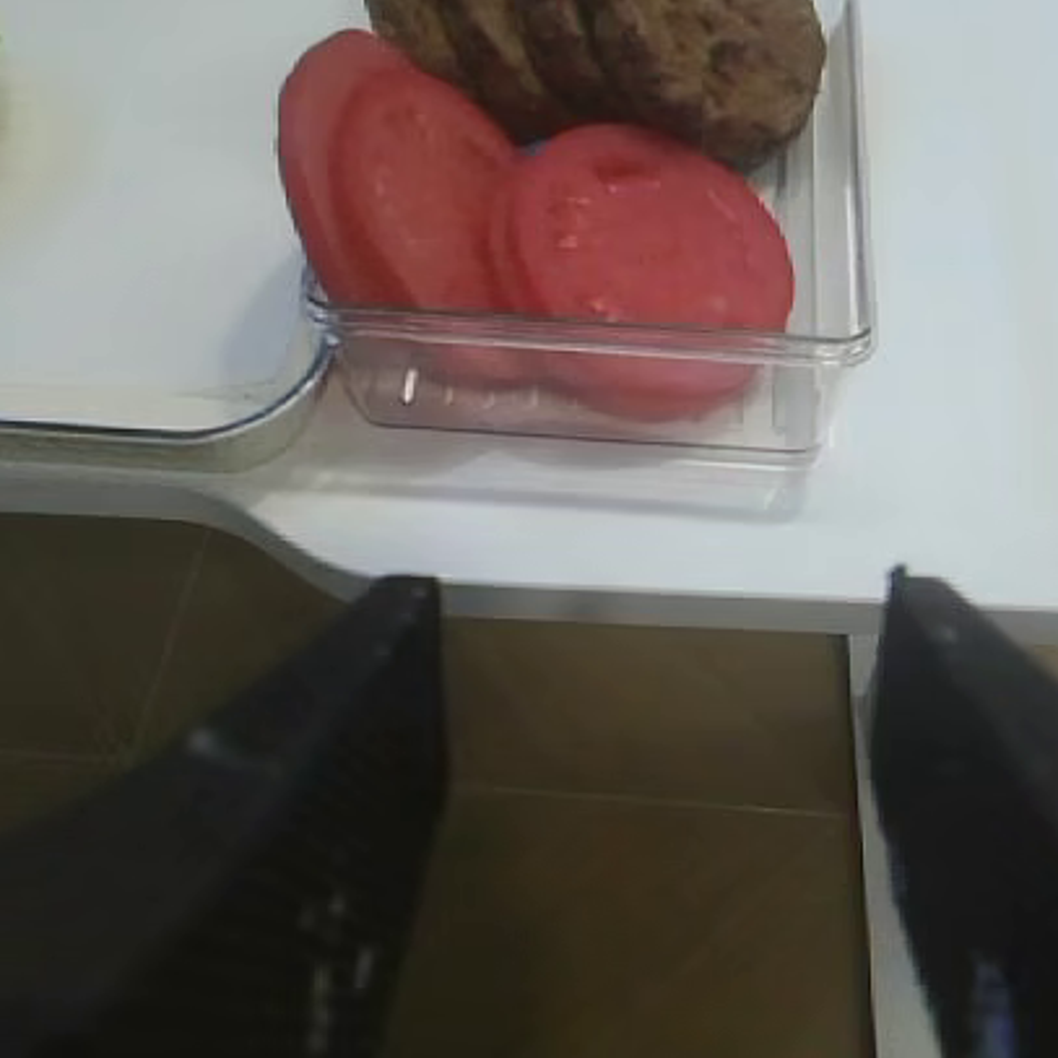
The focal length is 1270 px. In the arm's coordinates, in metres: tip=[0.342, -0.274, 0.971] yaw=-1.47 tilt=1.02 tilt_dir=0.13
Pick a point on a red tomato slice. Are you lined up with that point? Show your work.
Red tomato slice: at (344, 58)
Where the gripper would land, going straight down: (693, 1016)
Error right in the picture: about -0.083 m
Error up in the picture: about 0.202 m
Picture right, in the arm's axes = (cos(yaw), sin(yaw)) = (cos(-1.47), sin(-1.47)) = (0.101, -0.995)
Picture up, in the arm's axes = (-sin(yaw), cos(yaw)) = (0.995, 0.101)
Move = error right * picture right + error up * picture up = -0.083 * (0.101, -0.995) + 0.202 * (0.995, 0.101) = (0.193, 0.103) m
Goal = tip + move = (0.342, -0.274) + (0.193, 0.103) = (0.535, -0.171) m
Distance to move = sqrt(0.193^2 + 0.103^2) = 0.219 m
Lined up (within 0.02 m)? 0.219 >= 0.02, so no
